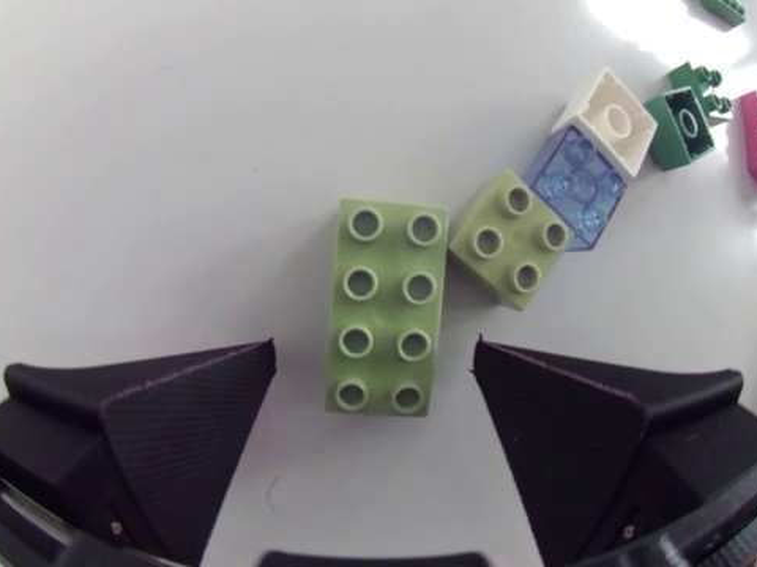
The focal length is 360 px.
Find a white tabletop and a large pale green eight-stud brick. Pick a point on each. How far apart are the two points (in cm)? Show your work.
White tabletop: at (120, 158), depth ≈ 11.6 cm
Large pale green eight-stud brick: at (387, 307), depth ≈ 9.7 cm
Gap in the image plane ≈ 11.9 cm
Depth gap = 11.6 - 9.7 = 1.9 cm
Distance = √(gap in the image plane² + depth gap²) = √(11.9² + 1.9²) = 12.1 cm
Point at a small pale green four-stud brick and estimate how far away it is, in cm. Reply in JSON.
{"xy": [510, 238], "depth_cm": 9.9}
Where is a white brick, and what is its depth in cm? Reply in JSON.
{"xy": [612, 117], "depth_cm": 10.2}
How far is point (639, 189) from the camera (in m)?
0.122
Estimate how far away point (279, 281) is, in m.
0.117
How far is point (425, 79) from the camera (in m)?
0.120
